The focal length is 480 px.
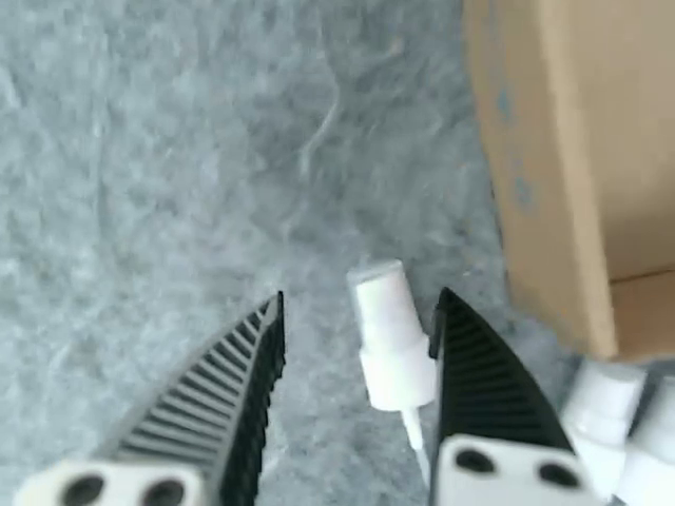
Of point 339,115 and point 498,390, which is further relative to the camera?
point 339,115

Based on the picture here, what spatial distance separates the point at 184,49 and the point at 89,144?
4.5cm

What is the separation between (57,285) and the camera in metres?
0.168

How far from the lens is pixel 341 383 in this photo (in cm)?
16.6

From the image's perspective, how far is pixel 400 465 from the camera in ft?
0.559

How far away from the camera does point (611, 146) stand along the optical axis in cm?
16.2

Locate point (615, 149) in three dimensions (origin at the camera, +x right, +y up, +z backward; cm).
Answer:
(9.4, 3.6, -16.1)

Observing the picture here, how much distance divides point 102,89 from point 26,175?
40 millimetres

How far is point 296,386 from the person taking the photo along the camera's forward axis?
16.6 centimetres

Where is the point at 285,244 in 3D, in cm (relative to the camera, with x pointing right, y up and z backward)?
(-1.7, 0.4, -15.9)

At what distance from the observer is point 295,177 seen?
0.512 feet

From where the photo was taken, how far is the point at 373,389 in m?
0.159

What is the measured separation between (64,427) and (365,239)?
130mm

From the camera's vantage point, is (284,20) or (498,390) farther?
(284,20)

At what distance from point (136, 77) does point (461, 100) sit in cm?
10.6

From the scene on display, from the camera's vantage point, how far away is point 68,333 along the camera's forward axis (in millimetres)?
171

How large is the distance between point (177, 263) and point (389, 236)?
0.237 feet

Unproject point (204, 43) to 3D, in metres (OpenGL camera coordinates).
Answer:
(-0.043, 0.069, -0.155)

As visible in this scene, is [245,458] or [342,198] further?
[342,198]

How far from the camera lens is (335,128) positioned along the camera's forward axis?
0.153 metres

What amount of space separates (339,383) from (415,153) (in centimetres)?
8.2
